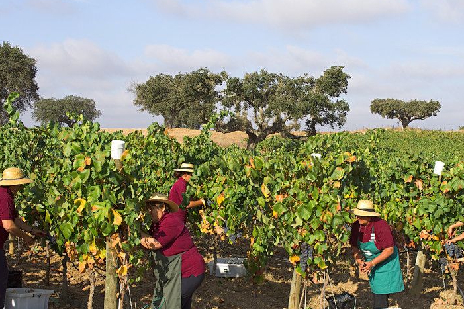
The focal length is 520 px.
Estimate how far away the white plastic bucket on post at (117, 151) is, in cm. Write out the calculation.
Endpoints: (118, 139), (118, 159)
True size ≈ 18.3 cm
Size in the image = 159 - 139 = 20 px
Distance from the camera = focal length * true size / size in the image = 520 * 18.3 / 20 = 475.8 cm
